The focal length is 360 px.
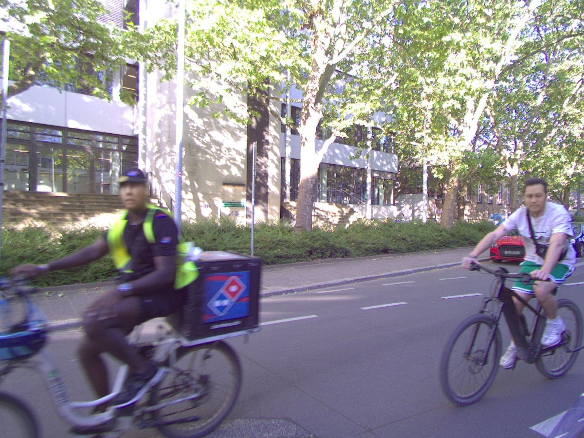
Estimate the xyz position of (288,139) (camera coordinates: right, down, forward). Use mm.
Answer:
(-195, -4511, 21426)

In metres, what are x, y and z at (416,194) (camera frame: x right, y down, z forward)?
(14.93, -2.78, 42.97)

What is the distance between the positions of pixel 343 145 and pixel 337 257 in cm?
1987

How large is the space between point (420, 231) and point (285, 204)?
8.22 meters

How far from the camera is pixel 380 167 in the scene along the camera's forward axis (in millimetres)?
32764

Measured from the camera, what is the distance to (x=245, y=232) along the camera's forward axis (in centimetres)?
1085

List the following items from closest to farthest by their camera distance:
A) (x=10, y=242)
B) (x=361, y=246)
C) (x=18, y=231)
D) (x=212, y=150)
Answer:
(x=10, y=242) < (x=18, y=231) < (x=361, y=246) < (x=212, y=150)

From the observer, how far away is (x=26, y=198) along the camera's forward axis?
1317 centimetres

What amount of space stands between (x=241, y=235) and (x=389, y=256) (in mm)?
5455

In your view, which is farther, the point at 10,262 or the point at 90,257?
the point at 10,262

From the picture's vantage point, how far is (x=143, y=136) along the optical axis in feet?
53.8

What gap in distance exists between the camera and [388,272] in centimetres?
983

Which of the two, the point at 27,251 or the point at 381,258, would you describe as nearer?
the point at 27,251

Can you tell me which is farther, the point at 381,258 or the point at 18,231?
the point at 381,258

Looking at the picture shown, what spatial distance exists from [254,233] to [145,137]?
389 inches

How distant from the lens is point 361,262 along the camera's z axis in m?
11.3

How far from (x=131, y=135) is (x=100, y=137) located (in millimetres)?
3902

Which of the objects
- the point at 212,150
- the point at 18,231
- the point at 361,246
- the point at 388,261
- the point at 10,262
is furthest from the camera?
the point at 212,150

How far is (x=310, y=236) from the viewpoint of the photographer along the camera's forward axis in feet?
36.5

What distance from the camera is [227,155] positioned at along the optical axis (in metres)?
17.9

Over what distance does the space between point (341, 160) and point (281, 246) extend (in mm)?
20434

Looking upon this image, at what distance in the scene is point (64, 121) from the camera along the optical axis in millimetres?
17854

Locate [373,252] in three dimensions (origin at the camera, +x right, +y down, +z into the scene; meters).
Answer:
(2.91, 1.14, 12.70)
